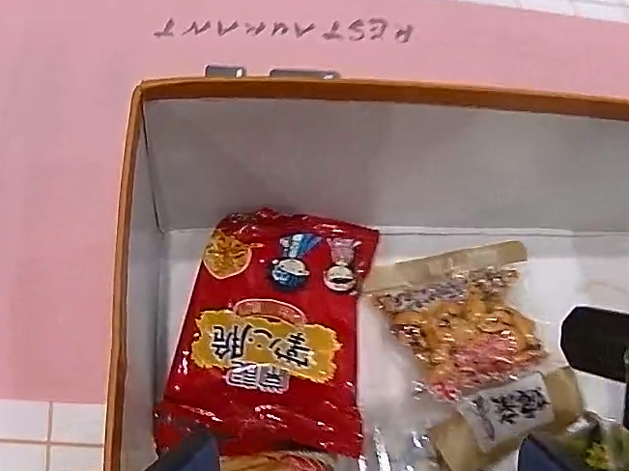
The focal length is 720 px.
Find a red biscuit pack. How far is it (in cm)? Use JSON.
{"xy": [265, 366], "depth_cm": 30.9}
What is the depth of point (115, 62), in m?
0.411
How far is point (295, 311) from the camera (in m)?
0.324
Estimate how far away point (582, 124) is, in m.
0.314
